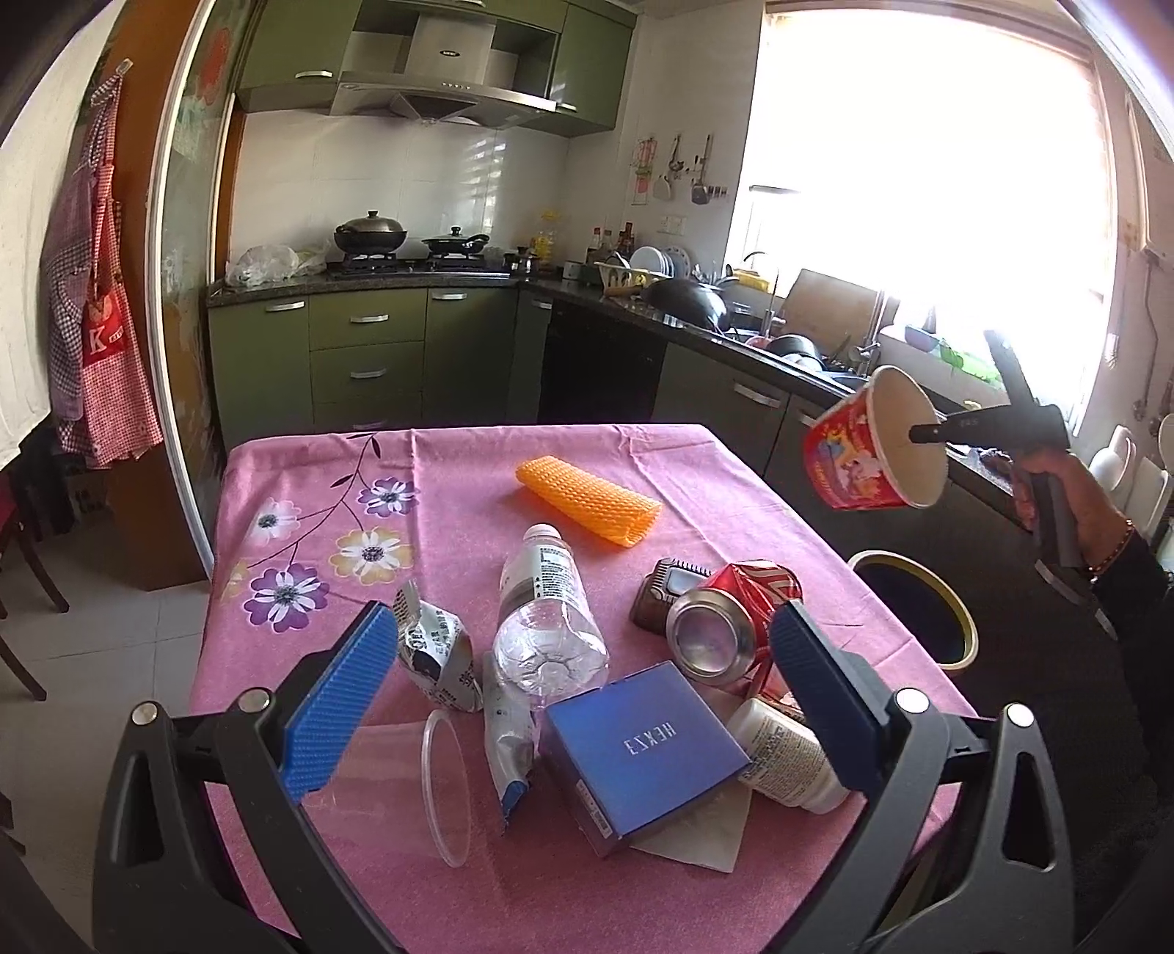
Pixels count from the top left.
The length of the orange foam sleeve seen at (613, 511) is what? Use centimetres.
14.5 cm
Along the viewing direction, how far away is the orange foam sleeve seen at (613, 511)? Use centimetres.
40.8 cm
how far is the red can seen at (719, 624) from the blue box seen at (633, 750) in real life
Use centimetres.
9.7 cm
Find the depth of the red can seen at (719, 624). Use centimetres.
25.0 cm
